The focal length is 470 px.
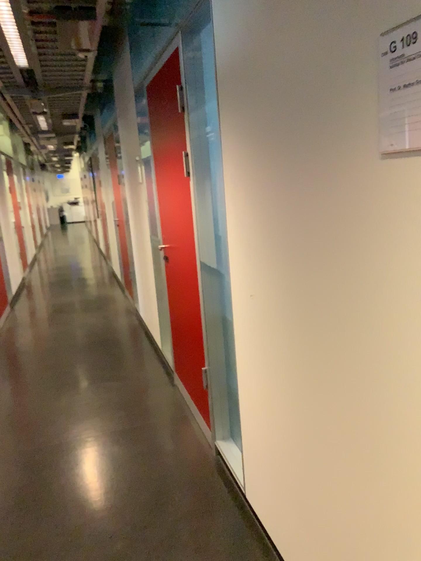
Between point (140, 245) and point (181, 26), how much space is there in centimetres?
230

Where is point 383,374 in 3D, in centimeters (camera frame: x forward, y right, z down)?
(98, 36, 21)

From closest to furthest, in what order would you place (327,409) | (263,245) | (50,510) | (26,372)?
(327,409)
(263,245)
(50,510)
(26,372)

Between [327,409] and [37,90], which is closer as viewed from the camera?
[327,409]

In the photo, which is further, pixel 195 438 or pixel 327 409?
pixel 195 438

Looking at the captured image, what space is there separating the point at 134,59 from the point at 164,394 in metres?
2.54

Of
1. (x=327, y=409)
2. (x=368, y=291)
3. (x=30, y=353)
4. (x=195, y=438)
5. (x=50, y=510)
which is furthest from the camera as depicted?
(x=30, y=353)

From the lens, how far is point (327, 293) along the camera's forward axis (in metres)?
1.19

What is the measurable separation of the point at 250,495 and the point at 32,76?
286cm

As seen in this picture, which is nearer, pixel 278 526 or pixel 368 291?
pixel 368 291

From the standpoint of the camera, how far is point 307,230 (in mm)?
1250

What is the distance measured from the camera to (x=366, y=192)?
965 millimetres

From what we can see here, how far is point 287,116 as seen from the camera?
1.26 metres

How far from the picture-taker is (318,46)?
107 cm

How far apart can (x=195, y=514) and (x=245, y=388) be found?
67 centimetres

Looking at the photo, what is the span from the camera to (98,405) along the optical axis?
3.24 meters

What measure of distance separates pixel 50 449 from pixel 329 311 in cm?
218

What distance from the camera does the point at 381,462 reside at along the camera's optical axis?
1037 millimetres

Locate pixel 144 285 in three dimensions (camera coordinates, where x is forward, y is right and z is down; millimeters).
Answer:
(4371, -604, 98)

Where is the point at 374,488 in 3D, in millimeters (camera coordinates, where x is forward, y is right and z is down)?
(1076, 379, 492)

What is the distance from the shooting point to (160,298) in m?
3.95

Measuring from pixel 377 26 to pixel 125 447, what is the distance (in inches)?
97.4

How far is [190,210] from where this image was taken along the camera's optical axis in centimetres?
256
